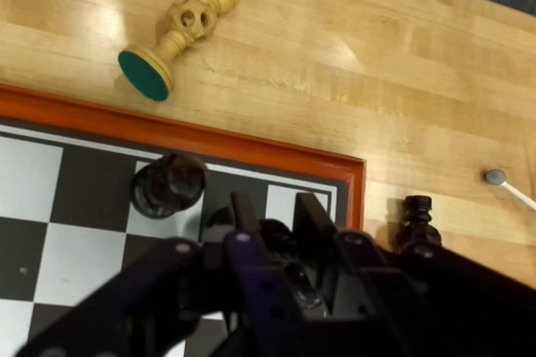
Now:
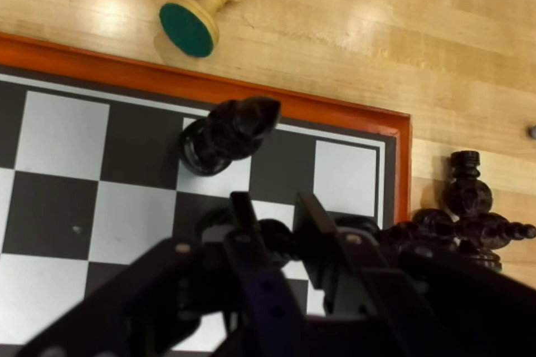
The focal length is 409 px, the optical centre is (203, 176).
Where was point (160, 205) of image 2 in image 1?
[109, 247]
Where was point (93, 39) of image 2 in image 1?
[53, 81]
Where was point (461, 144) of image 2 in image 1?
[416, 187]
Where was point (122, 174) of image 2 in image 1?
[73, 216]
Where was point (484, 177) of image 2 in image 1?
[437, 221]
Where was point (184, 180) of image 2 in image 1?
[134, 222]
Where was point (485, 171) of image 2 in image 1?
[439, 214]
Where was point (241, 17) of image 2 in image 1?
[202, 61]
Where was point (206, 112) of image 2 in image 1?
[159, 156]
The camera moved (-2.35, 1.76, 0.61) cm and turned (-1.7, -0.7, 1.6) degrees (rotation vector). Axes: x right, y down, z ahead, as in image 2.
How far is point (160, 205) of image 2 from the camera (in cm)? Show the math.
Same point in image 1: (109, 247)
Lens distortion: small
Corrected for the turn = (109, 247) rotated by (1.7, 0.7, -1.6) degrees = (117, 237)
Disparity in x = 117 - 160 = -43 px
Pixels from centre = 117 - 203 = -86 px
Depth = (focal length * move right - pixels from centre * move ahead) / disparity = (409 * (-2.35) - (-86) * 0.61) / (-43) = (-961.15 - (-52.46)) / (-43) = -908.69 / (-43) = 21.1 cm
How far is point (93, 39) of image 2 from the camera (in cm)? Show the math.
Same point in image 1: (53, 81)
Lens distortion: small
Corrected for the turn = (53, 81) rotated by (1.7, 0.7, -1.6) degrees = (55, 73)
Disparity in x = 55 - 93 = -38 px
Pixels from centre = 55 - 203 = -148 px
Depth = (focal length * move right - pixels from centre * move ahead) / disparity = (409 * (-2.35) - (-148) * 0.61) / (-38) = (-961.15 - (-90.28)) / (-38) = -870.87 / (-38) = 22.9 cm
